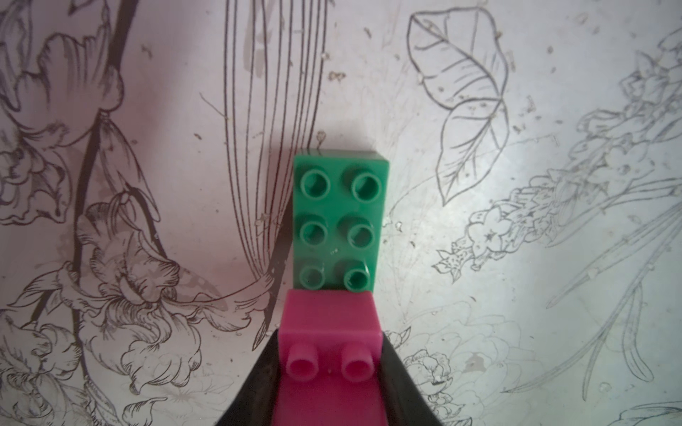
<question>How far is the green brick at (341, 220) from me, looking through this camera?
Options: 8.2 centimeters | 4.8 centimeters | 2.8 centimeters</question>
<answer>8.2 centimeters</answer>
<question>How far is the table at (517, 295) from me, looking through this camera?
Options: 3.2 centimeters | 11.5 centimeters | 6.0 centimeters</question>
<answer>11.5 centimeters</answer>
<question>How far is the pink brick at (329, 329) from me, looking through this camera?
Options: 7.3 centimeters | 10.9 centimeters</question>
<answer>7.3 centimeters</answer>
